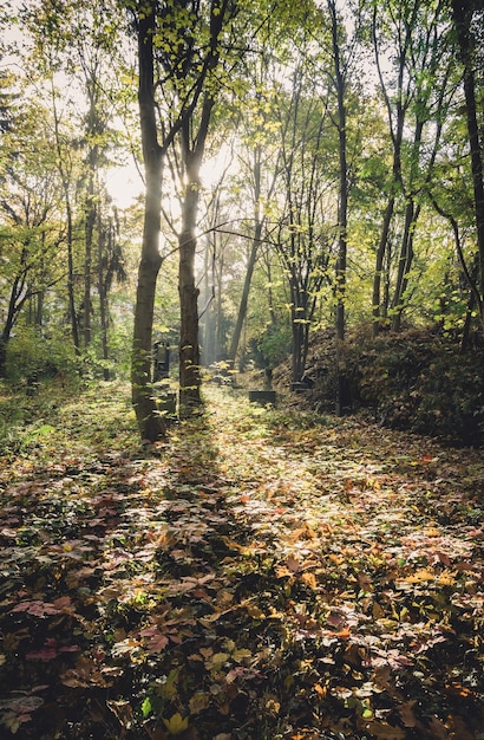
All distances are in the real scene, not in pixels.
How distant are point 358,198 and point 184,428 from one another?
484 inches

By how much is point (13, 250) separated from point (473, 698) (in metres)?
21.1

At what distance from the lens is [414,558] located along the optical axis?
3.26m

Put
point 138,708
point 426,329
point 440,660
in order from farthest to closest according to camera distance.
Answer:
point 426,329 → point 440,660 → point 138,708

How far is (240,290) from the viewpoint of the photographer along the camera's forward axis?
30.9 meters

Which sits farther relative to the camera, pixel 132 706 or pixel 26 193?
pixel 26 193

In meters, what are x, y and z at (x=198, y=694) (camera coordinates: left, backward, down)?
(0.22, -2.02, 1.66)

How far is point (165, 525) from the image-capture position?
3424 mm

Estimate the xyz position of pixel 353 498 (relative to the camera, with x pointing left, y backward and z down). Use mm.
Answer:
(-1330, -4688, 1527)

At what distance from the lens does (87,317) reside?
18.3 meters

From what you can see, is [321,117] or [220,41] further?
[321,117]

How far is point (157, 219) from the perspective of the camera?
6.81 m

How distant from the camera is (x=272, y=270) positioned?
26.5 m

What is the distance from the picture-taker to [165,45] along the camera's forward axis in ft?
20.2

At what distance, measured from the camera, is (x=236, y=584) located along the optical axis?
2.92 metres

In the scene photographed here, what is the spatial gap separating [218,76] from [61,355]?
44.3 ft

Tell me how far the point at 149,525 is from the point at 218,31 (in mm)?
8161

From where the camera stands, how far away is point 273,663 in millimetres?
2252

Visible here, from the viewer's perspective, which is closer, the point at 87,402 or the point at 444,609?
the point at 444,609

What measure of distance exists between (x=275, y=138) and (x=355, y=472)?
51.2 feet

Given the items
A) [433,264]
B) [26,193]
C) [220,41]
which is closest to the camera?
[220,41]

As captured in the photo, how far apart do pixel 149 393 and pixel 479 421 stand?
21.2ft

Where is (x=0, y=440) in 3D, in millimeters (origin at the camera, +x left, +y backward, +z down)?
(3960, -6449, 1152)
